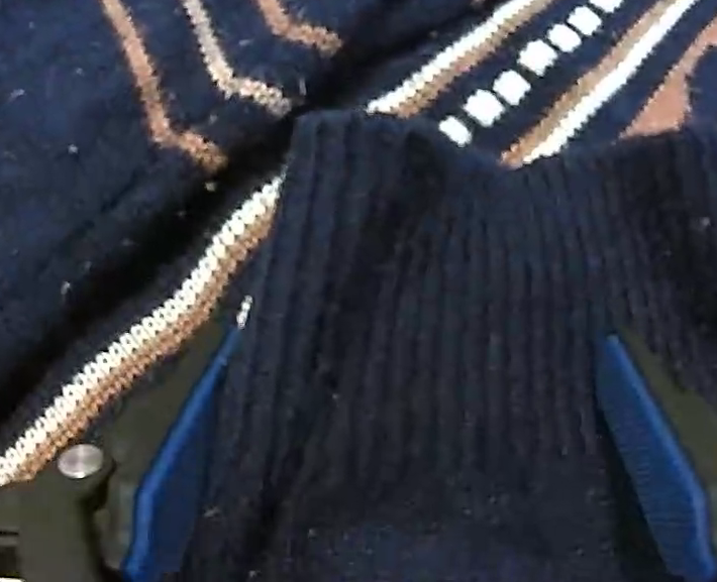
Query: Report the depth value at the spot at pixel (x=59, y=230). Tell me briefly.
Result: 113 millimetres from the camera.
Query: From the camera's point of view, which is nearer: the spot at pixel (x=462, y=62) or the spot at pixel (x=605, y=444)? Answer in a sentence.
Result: The spot at pixel (x=605, y=444) is the nearer one.
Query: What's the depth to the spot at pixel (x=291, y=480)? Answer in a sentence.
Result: The spot at pixel (x=291, y=480) sits about 102 millimetres away.
